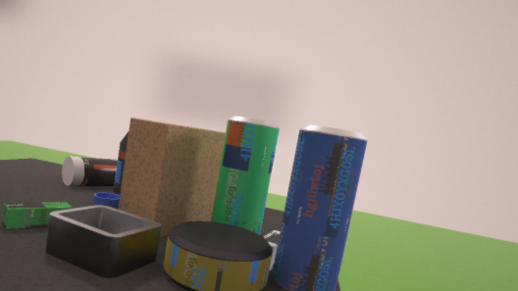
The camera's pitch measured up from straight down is 88°.
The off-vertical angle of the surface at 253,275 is 0°.
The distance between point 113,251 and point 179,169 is 0.132 metres.
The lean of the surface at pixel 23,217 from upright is 0°.
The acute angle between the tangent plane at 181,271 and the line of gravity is 0°.
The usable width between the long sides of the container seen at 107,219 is 0.049 metres.
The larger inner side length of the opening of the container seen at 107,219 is 0.062 metres.
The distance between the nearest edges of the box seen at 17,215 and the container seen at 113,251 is 0.036 metres.
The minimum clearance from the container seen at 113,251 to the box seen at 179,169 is 0.035 metres.
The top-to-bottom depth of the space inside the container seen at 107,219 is 0.025 metres.
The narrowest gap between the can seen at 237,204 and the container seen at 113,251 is 0.069 metres.
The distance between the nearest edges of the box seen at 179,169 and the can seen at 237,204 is 0.030 metres.
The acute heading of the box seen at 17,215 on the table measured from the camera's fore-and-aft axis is 43°.
